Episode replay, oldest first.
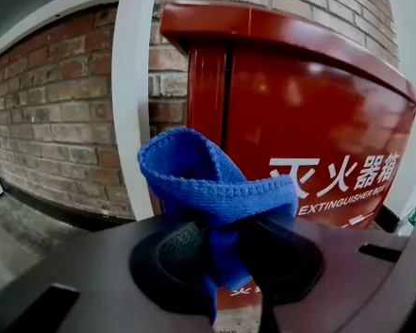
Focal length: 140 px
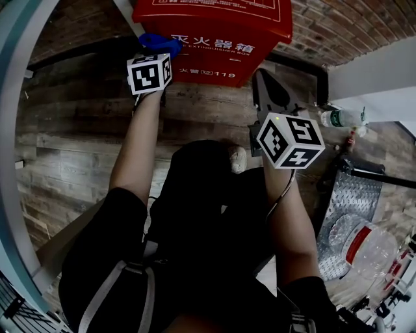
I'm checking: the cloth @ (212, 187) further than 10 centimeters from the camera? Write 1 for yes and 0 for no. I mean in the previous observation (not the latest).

0

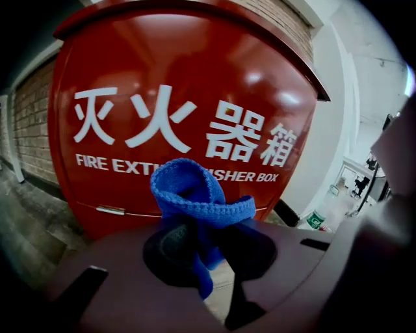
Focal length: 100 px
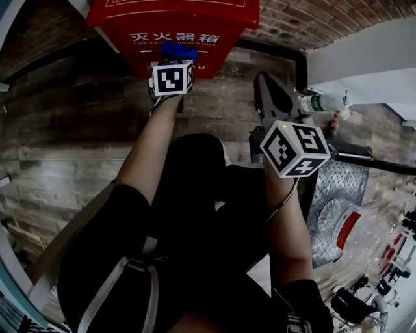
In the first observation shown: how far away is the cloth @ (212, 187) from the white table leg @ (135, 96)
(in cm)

23.1 centimeters

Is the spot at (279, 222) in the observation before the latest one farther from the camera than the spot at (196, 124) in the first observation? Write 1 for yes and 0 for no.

1

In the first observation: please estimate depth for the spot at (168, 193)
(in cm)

8.0 centimeters

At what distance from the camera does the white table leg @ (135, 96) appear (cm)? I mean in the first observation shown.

21.7 centimeters

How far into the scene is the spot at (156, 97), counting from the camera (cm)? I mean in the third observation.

17.0 centimeters

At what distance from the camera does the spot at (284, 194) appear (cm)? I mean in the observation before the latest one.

55.2 centimeters

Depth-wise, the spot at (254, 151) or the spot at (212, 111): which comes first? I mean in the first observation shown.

The spot at (212, 111)

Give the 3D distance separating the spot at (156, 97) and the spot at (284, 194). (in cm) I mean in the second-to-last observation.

81.0 centimeters

